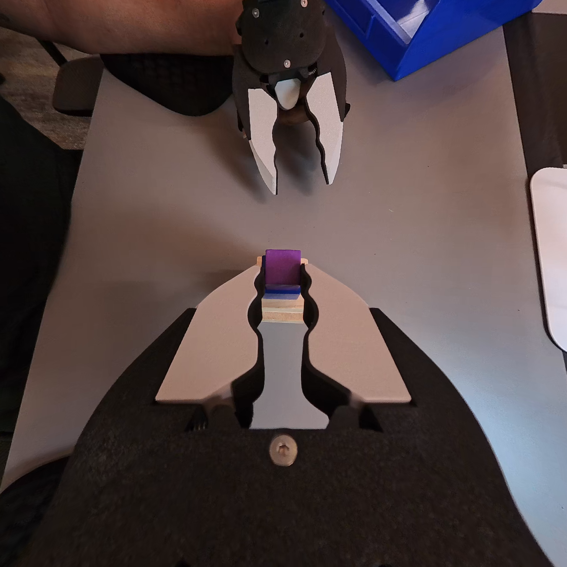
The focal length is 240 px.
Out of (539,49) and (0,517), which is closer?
(0,517)

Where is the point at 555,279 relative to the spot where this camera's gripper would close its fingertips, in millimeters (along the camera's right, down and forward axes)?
(307, 4, 124)

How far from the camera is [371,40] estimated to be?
0.311m

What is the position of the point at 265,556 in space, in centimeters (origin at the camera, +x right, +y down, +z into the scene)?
(-0.3, 4.3, 3.7)

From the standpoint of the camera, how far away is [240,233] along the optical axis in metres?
0.279

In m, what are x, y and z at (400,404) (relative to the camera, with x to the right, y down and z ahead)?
(0.030, 0.032, 0.062)

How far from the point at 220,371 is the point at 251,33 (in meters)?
0.270

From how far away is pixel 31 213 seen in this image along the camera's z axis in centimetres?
24.1

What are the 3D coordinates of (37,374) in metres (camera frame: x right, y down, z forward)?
(-0.252, 0.093, 0.244)

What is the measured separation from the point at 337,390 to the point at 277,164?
293 millimetres

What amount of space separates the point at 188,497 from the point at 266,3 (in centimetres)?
30.7

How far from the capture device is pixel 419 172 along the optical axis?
0.977 ft

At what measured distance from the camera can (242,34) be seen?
0.656 ft

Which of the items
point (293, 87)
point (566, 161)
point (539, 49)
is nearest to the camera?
point (293, 87)

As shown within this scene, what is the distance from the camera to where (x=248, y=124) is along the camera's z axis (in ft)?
0.738

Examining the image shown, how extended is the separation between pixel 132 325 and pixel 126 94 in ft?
0.996

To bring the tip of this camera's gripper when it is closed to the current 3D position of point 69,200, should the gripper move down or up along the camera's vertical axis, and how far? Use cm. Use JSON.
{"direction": "up", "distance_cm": 9.0}

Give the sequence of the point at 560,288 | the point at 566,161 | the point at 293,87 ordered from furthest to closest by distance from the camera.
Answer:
the point at 566,161 > the point at 560,288 > the point at 293,87

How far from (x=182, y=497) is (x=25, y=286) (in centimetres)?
31.3

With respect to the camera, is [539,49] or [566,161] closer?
[566,161]

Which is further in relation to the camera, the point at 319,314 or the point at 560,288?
the point at 560,288

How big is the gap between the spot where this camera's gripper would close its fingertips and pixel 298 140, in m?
0.238

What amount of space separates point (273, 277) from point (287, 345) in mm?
138

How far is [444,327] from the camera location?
26.0 cm

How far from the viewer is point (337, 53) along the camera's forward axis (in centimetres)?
21.0

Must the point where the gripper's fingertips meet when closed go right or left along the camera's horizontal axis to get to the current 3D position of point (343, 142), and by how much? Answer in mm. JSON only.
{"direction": "right", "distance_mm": 77}

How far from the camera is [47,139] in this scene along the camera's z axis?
30.5 cm
